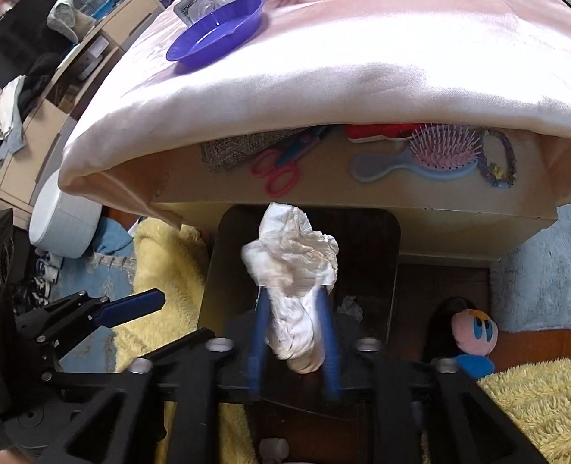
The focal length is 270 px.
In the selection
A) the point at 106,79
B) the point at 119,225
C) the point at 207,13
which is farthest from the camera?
the point at 119,225

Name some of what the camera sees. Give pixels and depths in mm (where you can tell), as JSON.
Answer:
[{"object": "dark bin", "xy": [385, 240], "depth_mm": 219}, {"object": "yellow blanket", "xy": [550, 404]}, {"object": "crumpled tissue", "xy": [293, 268], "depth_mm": 127}]

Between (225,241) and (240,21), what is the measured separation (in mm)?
215

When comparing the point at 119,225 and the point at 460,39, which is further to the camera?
the point at 119,225

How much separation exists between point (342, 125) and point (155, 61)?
0.200 meters

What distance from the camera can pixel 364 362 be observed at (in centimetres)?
7.3

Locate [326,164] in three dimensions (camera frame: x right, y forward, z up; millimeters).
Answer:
(41, 261, 68)

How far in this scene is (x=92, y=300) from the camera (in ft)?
0.512

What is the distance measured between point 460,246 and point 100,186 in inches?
18.88

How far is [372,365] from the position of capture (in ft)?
0.228

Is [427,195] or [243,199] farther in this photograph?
[243,199]

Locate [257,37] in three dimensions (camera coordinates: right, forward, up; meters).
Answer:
(-0.017, 0.123, 0.112)

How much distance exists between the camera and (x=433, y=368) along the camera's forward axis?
0.214ft

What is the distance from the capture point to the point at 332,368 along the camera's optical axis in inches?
2.80

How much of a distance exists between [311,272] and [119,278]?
77.1 centimetres

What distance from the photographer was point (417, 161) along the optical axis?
0.219 metres

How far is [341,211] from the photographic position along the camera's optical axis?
0.811ft
